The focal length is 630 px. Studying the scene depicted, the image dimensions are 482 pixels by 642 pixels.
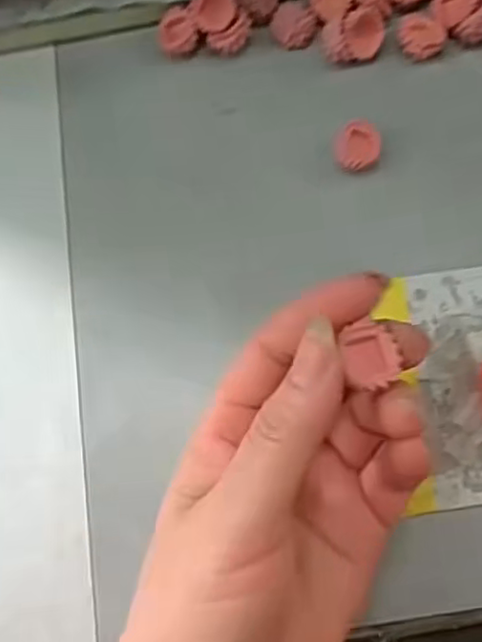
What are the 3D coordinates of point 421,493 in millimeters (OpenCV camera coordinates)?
(66, 63, 224)

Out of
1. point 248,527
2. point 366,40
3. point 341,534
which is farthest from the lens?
point 366,40

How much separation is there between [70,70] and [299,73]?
10.6 centimetres

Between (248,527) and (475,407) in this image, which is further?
(475,407)

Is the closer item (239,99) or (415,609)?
(415,609)

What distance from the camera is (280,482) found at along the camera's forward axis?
17.2cm

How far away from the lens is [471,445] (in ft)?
0.737

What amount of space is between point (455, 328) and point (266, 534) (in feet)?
0.381

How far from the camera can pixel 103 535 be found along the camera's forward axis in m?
0.242

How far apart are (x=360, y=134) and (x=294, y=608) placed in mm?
182

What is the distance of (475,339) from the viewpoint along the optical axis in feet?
0.777

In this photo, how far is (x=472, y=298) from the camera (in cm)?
24.2

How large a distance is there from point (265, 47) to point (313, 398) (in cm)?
18.7

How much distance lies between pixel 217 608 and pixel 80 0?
10.15 inches

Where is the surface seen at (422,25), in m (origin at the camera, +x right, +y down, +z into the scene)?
(0.078, -0.128, 0.266)

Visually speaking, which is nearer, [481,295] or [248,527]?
[248,527]

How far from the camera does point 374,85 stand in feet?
0.898

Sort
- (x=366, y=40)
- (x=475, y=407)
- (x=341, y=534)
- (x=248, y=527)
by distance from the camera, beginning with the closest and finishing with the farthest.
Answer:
(x=248, y=527) → (x=341, y=534) → (x=475, y=407) → (x=366, y=40)

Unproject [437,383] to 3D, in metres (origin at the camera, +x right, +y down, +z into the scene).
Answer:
(0.075, 0.024, 0.234)

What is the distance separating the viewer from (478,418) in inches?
8.86

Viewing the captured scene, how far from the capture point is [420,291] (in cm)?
24.4

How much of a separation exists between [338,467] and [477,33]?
194mm

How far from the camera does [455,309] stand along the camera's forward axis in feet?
0.792
